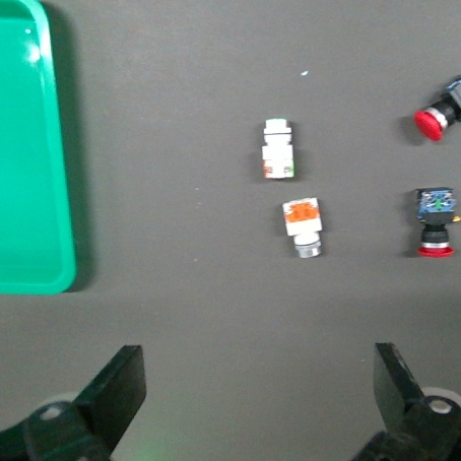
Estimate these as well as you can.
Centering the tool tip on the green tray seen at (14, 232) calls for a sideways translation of 318mm left.
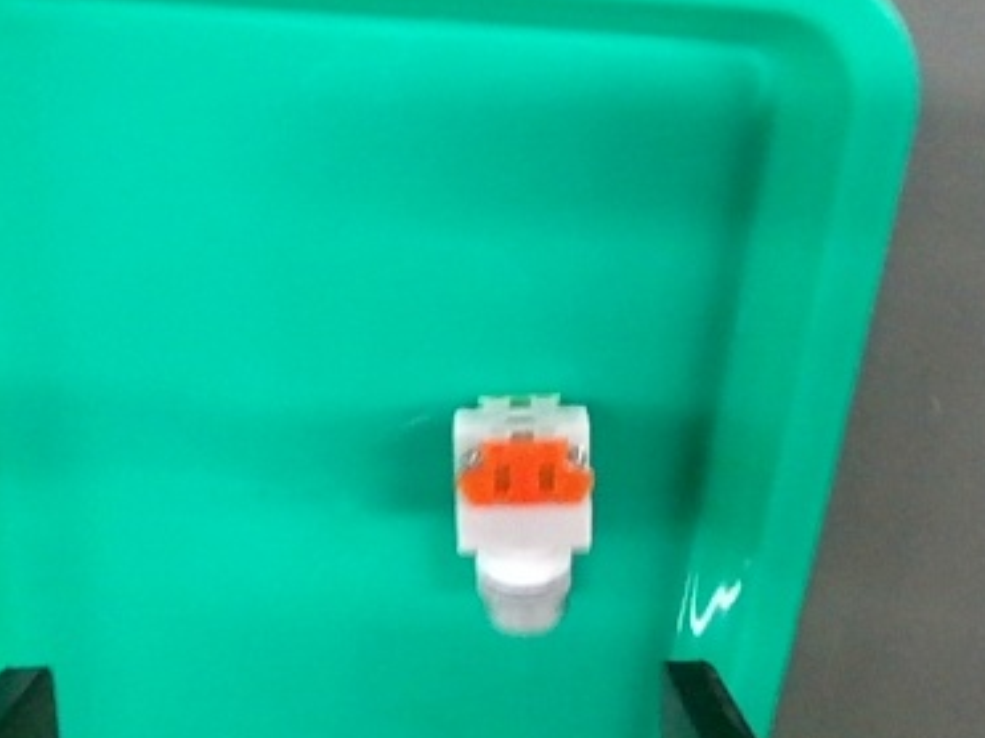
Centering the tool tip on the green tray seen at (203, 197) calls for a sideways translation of 50mm left.
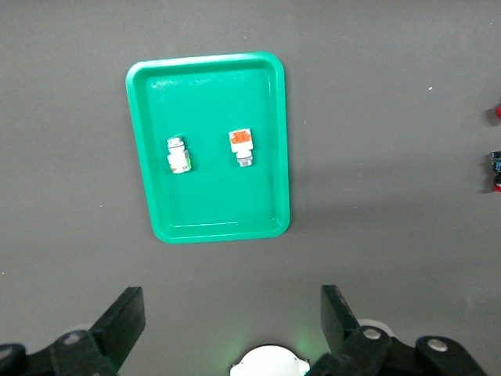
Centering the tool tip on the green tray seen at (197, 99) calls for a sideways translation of 88mm left.
